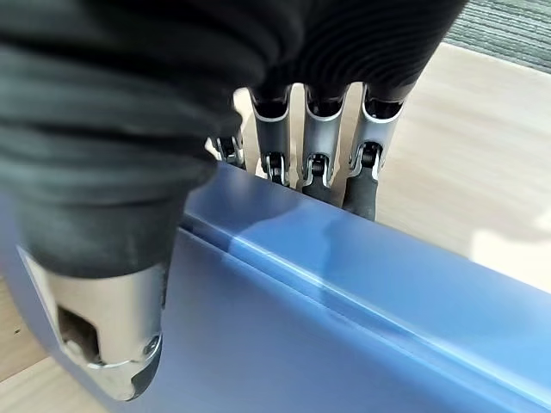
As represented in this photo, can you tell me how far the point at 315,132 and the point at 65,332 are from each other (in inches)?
4.51

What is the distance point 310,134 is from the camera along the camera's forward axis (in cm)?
12.6

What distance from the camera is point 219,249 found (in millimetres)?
89

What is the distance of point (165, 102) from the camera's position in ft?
0.16

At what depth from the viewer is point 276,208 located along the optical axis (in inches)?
3.89

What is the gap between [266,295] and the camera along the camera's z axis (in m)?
0.09

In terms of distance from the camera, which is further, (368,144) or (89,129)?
(368,144)

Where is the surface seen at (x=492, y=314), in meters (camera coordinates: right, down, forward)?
(0.069, 0.028, 0.082)

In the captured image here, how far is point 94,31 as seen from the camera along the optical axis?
4.1cm

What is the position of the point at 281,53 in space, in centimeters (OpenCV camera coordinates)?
(0.4, -3.8, 6.3)

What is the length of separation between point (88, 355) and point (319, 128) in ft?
0.38

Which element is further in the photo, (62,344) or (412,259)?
(412,259)

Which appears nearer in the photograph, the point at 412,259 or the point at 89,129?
the point at 89,129

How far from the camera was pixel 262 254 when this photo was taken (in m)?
0.08

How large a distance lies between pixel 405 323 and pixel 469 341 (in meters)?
0.02

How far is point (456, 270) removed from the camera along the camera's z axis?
0.305 ft

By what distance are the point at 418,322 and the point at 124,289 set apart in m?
0.08
